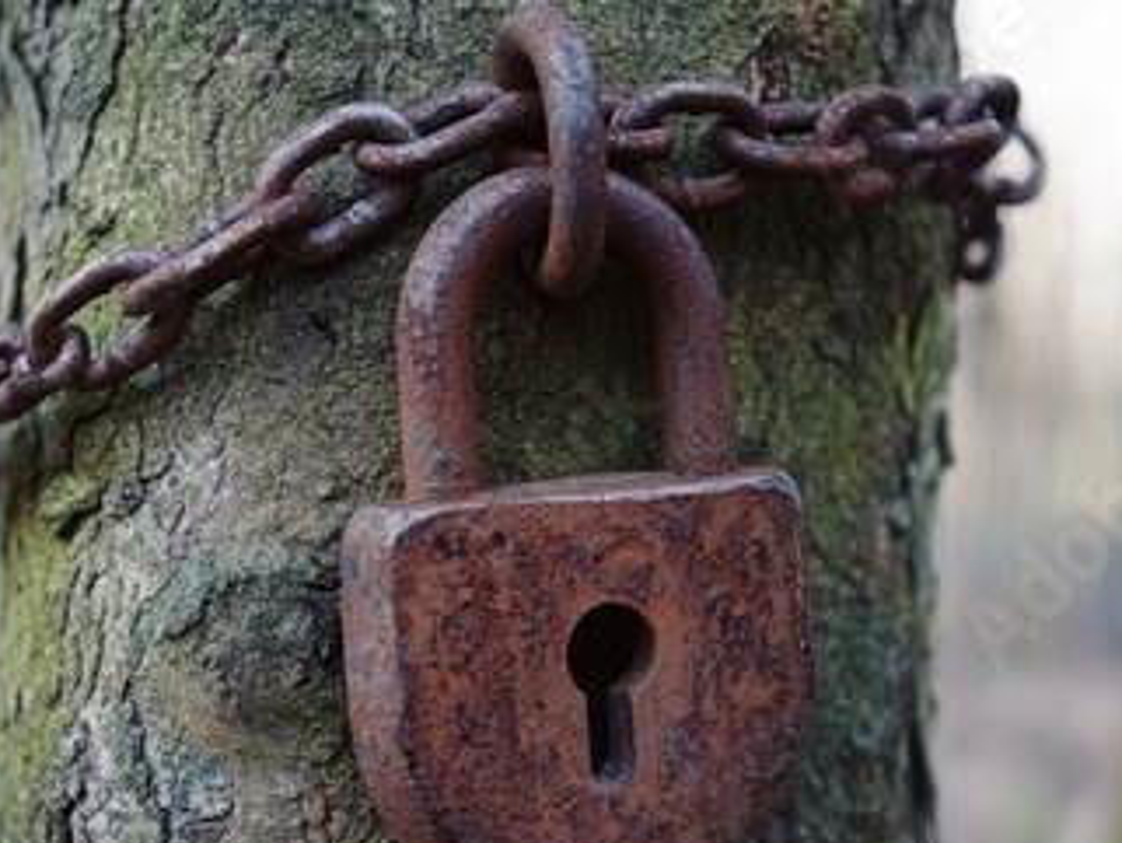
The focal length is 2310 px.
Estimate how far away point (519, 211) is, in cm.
33.8
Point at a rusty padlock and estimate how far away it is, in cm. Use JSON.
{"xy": [574, 603], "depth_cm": 33.6}
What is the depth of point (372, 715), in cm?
33.1
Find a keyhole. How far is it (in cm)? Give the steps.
Pixel: (609, 683)
Opposite edges: (609, 606), (609, 778)
Size in pixels = 778 − 606 = 172 px
True size ≈ 2.6 cm
Distance = focal length × true size / size in pixels = 2310 × 2.6 / 172 = 34.9 cm
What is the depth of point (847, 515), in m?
0.384
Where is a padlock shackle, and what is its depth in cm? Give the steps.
Pixel: (459, 299)
Opposite edges: (396, 337), (721, 320)
Size in pixels = √((721 − 396)² + (337 − 320)²) = 325 px
True size ≈ 4.8 cm
Distance = focal length × true size / size in pixels = 2310 × 4.8 / 325 = 34.1 cm
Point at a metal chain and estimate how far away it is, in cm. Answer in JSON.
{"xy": [400, 162], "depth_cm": 33.8}
